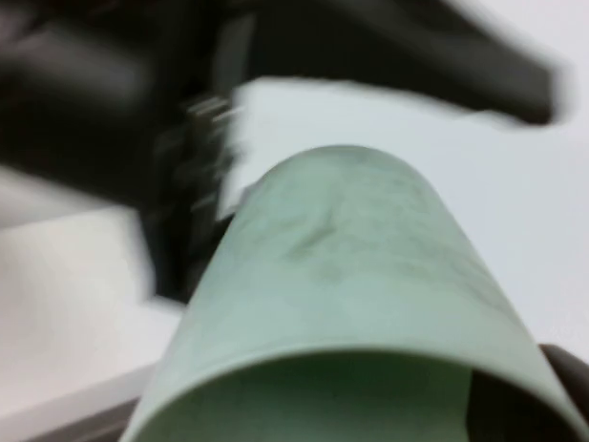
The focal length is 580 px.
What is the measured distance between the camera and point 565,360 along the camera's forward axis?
0.340 feet

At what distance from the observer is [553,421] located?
84mm

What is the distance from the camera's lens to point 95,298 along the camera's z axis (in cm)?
52.1

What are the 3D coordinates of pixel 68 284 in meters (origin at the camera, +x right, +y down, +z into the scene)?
(-0.203, 0.058, 0.517)

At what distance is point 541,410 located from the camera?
86 mm

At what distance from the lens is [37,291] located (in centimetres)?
52.2

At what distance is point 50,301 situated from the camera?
1.724ft

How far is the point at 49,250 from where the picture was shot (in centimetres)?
50.3

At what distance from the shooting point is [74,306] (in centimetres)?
52.6

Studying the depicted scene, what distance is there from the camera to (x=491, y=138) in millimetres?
463
